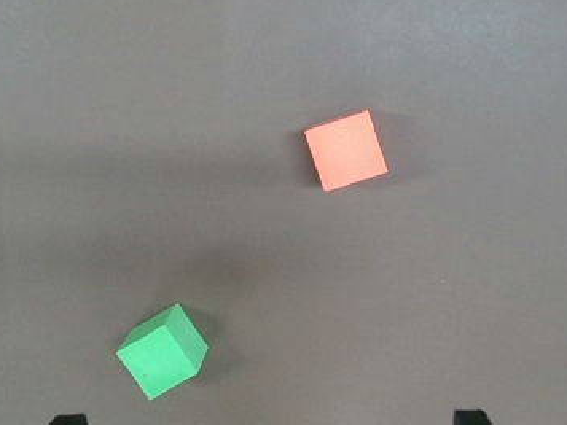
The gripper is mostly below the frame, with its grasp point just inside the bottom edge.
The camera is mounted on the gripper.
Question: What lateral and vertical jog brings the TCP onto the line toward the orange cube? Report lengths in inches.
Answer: Right: 1.8 inches, up: 2.2 inches.

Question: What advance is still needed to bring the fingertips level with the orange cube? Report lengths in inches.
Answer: 16.3 inches.

